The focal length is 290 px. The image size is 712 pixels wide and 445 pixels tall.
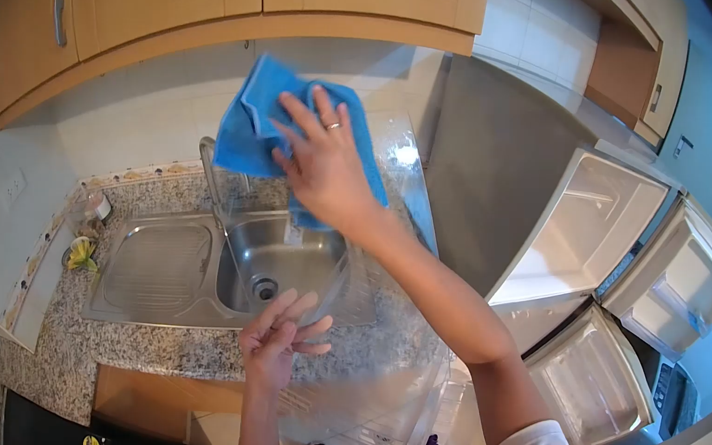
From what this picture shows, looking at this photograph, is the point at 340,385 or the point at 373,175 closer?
the point at 373,175

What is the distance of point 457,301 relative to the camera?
0.260 meters

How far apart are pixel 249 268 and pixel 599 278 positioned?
1.159m

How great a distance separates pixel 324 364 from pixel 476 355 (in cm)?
39.4

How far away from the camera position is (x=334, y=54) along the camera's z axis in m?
0.689

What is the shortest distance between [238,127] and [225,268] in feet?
2.090

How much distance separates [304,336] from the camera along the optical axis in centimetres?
32.5

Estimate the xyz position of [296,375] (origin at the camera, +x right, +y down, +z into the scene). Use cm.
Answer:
(-12.2, 32.2, 52.9)

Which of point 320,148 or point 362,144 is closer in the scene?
point 320,148

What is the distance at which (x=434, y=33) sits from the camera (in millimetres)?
417

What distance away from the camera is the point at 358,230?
0.270 metres

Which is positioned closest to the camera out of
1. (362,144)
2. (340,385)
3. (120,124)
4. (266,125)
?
(266,125)

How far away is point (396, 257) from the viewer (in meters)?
0.268

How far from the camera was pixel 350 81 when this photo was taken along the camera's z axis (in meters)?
0.752

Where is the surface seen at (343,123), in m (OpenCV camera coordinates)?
(-0.012, -0.108, 0.299)

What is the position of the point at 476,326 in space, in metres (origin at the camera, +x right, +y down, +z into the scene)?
(0.121, 0.101, 0.252)

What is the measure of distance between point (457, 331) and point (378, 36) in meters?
0.479

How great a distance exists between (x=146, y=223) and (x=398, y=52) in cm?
97.3

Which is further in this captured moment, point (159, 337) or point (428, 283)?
point (159, 337)

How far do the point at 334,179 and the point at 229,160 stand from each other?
106 millimetres

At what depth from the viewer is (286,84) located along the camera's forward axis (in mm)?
303

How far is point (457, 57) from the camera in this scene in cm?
64.1

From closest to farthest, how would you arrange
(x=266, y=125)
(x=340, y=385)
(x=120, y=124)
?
(x=266, y=125), (x=340, y=385), (x=120, y=124)
